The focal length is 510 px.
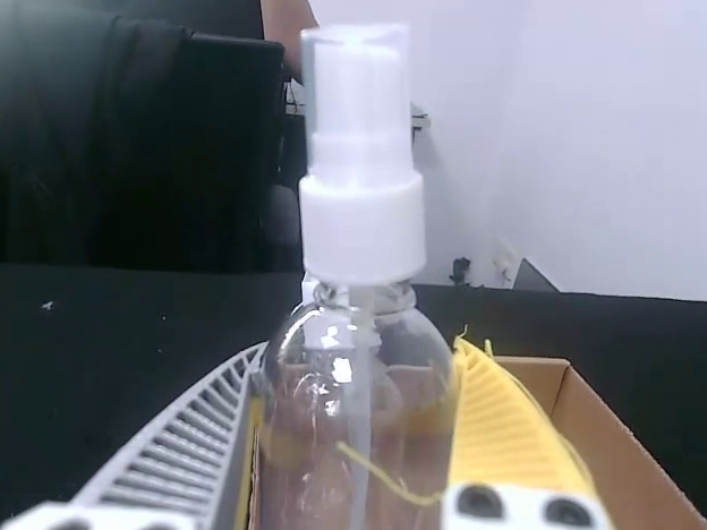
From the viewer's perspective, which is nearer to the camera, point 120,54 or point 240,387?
point 240,387

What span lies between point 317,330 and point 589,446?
195 mm

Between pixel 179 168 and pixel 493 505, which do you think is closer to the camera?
pixel 493 505

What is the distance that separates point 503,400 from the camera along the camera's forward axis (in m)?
0.10

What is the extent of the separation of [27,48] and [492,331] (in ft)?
1.50

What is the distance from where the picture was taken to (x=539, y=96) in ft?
4.01

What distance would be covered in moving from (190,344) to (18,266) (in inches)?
6.83

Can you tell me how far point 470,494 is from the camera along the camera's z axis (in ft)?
0.25

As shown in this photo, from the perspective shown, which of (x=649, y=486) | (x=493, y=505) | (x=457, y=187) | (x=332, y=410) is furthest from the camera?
(x=457, y=187)

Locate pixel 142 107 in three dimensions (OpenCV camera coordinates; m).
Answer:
(-0.206, -0.154, 0.499)

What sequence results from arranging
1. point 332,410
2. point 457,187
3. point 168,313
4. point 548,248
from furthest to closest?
point 457,187 → point 548,248 → point 168,313 → point 332,410

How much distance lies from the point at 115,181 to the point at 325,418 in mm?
490

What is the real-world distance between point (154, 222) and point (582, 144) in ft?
2.85

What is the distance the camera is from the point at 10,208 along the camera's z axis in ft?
1.56

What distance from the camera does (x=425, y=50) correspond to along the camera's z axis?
1433 mm

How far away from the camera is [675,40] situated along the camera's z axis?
81.1cm

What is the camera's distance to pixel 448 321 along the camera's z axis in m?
0.41

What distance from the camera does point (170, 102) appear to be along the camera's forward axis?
1.685ft

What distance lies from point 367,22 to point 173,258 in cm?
113.6

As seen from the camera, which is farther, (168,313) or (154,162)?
(154,162)

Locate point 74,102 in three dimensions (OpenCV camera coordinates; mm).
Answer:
(-254, -148, 464)

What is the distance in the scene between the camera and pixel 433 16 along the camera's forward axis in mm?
1387

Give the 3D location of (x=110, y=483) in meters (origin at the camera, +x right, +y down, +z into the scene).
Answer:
(-0.036, 0.033, 0.077)
